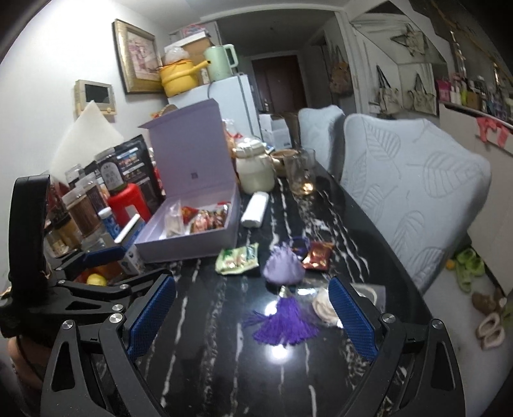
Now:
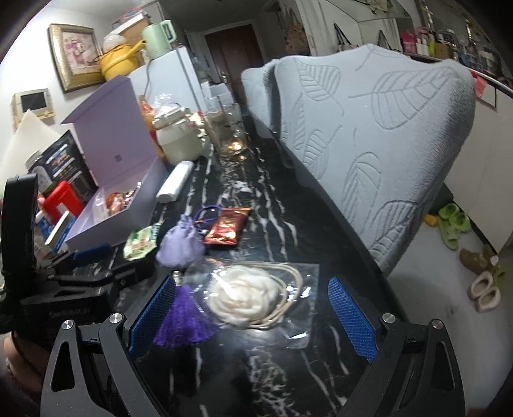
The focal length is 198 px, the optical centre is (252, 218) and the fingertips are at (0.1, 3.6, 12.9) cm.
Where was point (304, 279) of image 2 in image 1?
[378, 296]
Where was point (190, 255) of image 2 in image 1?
[297, 275]
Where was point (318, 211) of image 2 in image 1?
[380, 251]
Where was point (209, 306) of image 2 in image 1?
[316, 311]
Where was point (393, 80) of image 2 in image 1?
[440, 160]
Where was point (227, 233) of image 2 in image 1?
[320, 261]
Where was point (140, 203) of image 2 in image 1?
[231, 224]
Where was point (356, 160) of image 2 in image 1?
[407, 215]
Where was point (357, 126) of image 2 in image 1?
[410, 189]
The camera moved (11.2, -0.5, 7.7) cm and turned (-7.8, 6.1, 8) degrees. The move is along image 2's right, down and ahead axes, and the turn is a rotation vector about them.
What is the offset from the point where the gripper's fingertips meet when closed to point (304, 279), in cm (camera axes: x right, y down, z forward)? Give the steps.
Same point in image 1: (378, 296)
Lens distortion: too large to triangulate
Estimated depth ≈ 17.0 cm
Right of the camera ≈ 4.7 cm
Down from the camera ≈ 5.5 cm
Offset = (right, down, depth) − fingertips = (4.7, 5.5, 17.0) − (0.1, 3.6, 12.9) = (4.6, 1.9, 4.1) cm
Between the fingers? no
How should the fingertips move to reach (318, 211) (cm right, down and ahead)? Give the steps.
Same point in image 1: (380, 251)
Lens distortion: too large to triangulate
Estimated depth ≈ 23.7 cm
Right of the camera ≈ 8.2 cm
Down from the camera ≈ -0.9 cm
Offset = (right, down, depth) − fingertips = (8.2, -0.9, 23.7) − (0.1, 3.6, 12.9) = (8.1, -4.5, 10.8) cm
Between the fingers? no
